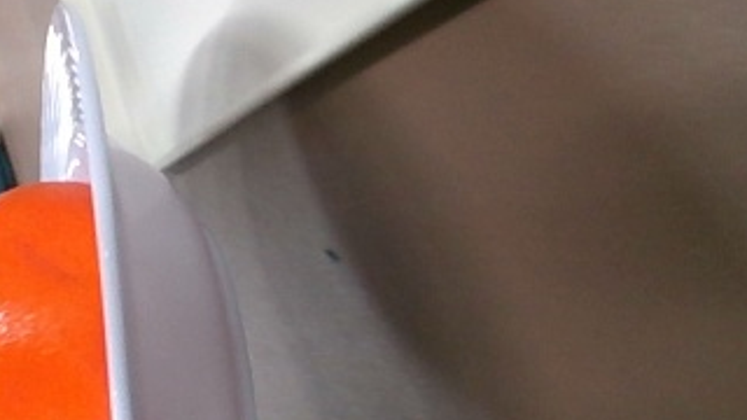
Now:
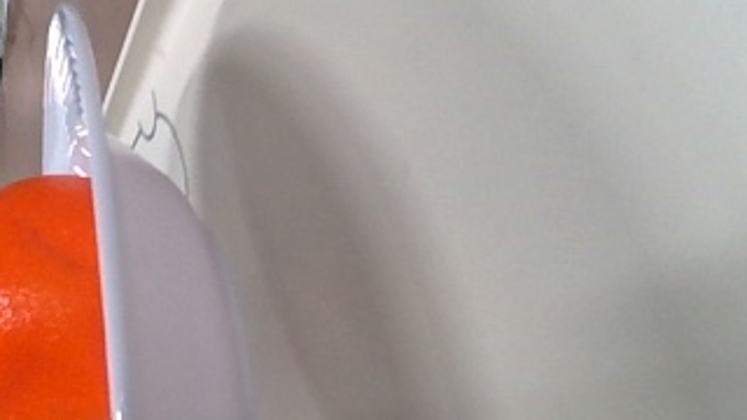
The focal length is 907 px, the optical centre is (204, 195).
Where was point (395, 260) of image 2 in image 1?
out of view
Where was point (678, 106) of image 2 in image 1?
out of view
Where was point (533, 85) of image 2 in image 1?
out of view
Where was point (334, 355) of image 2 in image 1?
out of view
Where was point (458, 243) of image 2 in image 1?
out of view
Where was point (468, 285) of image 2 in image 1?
out of view
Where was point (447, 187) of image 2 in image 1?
out of view
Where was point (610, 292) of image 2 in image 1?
out of view
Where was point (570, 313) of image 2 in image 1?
out of view
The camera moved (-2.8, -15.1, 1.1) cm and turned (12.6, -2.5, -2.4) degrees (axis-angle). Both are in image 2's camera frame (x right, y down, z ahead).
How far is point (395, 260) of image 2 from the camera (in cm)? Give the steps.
Match in image 1: out of view, so can't triangulate
Depth ~ 19.6 cm
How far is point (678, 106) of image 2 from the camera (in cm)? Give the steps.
Match in image 1: out of view, so can't triangulate
Depth ~ 11.8 cm
